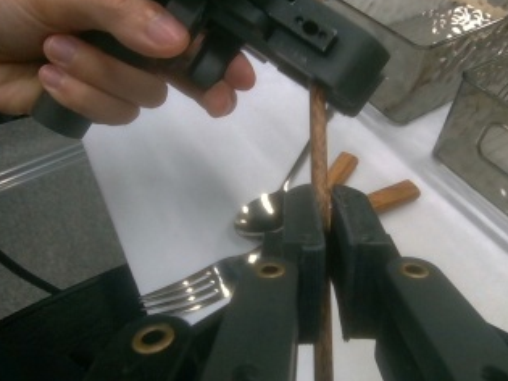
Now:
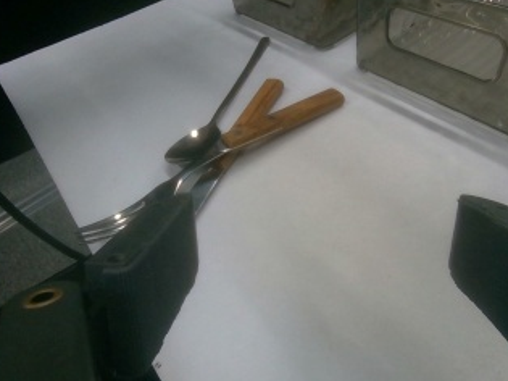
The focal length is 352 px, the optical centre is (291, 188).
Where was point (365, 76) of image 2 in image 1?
[439, 168]
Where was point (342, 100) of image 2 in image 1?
[417, 196]
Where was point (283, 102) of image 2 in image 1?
[357, 181]
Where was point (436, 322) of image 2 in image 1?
out of view
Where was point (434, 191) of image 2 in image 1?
[506, 327]
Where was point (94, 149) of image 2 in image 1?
[157, 192]
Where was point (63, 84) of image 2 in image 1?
hidden
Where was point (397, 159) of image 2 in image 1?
[470, 279]
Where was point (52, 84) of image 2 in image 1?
hidden
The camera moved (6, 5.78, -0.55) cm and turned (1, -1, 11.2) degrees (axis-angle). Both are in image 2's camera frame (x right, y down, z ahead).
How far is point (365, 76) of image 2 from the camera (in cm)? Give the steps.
Match in image 1: (439, 168)
Lens distortion: small
With the camera's turn undone = (439, 168) rotated by (-1, 1, -11.2) degrees = (440, 145)
Shift in x = 440 - 365 = 75 px
Pixels from centre = 440 - 291 = 149 px
Depth = (focal length · move right - pixels from centre · move ahead) / shift = (352 · 6 - 149 · (-0.55)) / 75 = (2112 - (-81.95)) / 75 = 2193.95 / 75 = 29.3 cm
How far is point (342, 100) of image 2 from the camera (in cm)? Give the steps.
Match in image 1: (417, 196)
Lens distortion: small
With the camera's turn undone = (417, 196) rotated by (-1, 1, -11.2) degrees = (424, 177)
Shift in x = 424 - 342 = 82 px
Pixels from centre = 424 - 291 = 133 px
Depth = (focal length · move right - pixels from centre · move ahead) / shift = (352 · 6 - 133 · (-0.55)) / 82 = (2112 - (-73.15)) / 82 = 2185.15 / 82 = 26.6 cm
